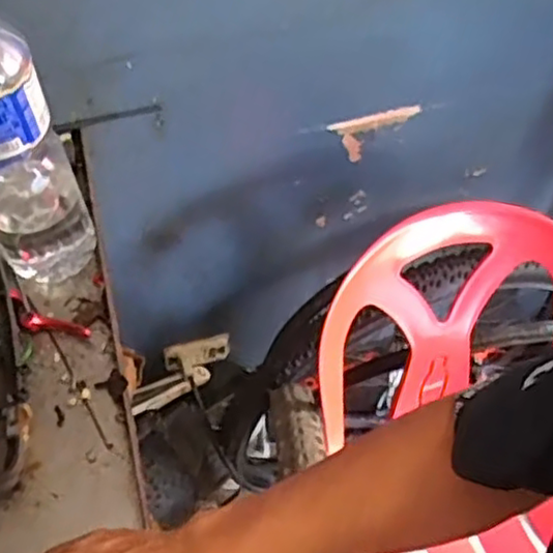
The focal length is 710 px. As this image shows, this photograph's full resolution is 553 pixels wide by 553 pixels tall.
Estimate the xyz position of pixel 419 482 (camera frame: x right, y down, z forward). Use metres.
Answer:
(0.086, 0.123, 0.435)

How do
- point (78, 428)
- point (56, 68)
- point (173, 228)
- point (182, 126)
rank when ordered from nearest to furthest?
point (78, 428) < point (56, 68) < point (182, 126) < point (173, 228)

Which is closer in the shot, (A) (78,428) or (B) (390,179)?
(A) (78,428)

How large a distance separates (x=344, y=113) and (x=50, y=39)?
38.3 cm

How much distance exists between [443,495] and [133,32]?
0.62 metres

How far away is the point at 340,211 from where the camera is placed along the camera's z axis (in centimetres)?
109.7

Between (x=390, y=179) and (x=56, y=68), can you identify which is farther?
(x=390, y=179)

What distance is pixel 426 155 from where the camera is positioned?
1066 mm

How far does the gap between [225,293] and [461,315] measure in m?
0.42

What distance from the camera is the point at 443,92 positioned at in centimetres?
96.4

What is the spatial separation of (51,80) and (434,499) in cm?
59.3

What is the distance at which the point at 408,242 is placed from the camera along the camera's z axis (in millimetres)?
873

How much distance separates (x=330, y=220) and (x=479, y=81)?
0.988 ft

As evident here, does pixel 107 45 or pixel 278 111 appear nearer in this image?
pixel 107 45

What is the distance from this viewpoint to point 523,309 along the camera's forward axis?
1358 mm

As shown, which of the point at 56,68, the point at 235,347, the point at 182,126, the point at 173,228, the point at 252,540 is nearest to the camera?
the point at 252,540

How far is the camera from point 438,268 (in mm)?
1075

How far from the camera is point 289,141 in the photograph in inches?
37.85

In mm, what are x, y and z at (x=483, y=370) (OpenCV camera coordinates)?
(355, 160, 1233)

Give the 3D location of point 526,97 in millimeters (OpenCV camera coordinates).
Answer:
(367, -263, 1038)

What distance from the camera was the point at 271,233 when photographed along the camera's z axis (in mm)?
1111

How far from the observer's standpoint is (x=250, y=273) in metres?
1.19

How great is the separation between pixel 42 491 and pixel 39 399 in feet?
0.28
